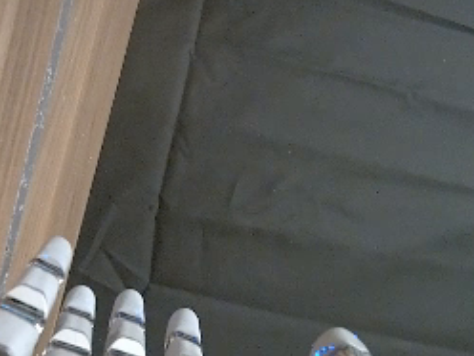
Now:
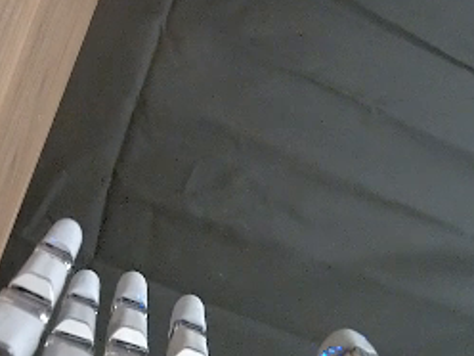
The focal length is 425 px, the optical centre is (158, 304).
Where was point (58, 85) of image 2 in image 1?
[102, 123]
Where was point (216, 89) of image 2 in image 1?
[250, 102]
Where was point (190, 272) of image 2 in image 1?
[239, 281]
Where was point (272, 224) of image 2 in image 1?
[321, 223]
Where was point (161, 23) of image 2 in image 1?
[190, 50]
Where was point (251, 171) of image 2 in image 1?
[294, 175]
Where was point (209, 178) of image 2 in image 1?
[253, 189]
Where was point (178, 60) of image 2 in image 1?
[211, 81]
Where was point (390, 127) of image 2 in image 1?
[428, 109]
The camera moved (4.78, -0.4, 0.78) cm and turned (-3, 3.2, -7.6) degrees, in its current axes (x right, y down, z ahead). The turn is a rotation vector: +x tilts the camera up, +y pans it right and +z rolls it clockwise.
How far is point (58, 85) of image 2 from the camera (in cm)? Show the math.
In image 1: (102, 123)
Lens distortion: small, but non-square pixels can throw off triangulation
Depth by eye ≈ 47.9 cm
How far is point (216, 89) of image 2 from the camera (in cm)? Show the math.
In image 1: (250, 102)
Lens distortion: small, but non-square pixels can throw off triangulation
Depth by eye ≈ 52.8 cm
